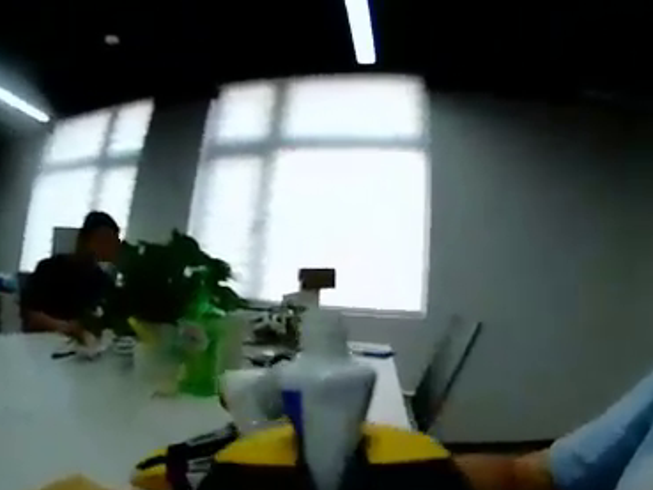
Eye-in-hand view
how far away is the spot at pixel [360, 266] from the camera in this shot
Tell me briefly. Roughly 2.49 meters.
For this image, determine the depth of the spot at pixel [634, 382]. Answer in a sentence. I'd say 1.87 meters.
The spot at pixel [383, 112] is how far from the camera? Tell me briefly. 2.63 meters from the camera.
What's the distance to the spot at pixel [128, 388] from the camera position? Tell me briefly. Approximately 0.63 meters.
Can you tell how far the spot at pixel [122, 158] is from the camera? Answer in a sentence. It's roughly 3.02 meters from the lens.
Measure the spot at pixel [122, 158] to the spot at pixel [360, 266], straight line. Tell me briefly. Approximately 2.39 meters.
Depth comparison between the spot at pixel [535, 269] and the spot at pixel [43, 253]: which is farther? Answer in a sentence. The spot at pixel [43, 253] is more distant.
Tell me how far it is between the spot at pixel [128, 388] and the spot at pixel [43, 253]. Answer in a sentence. That's roughly 3.56 meters.
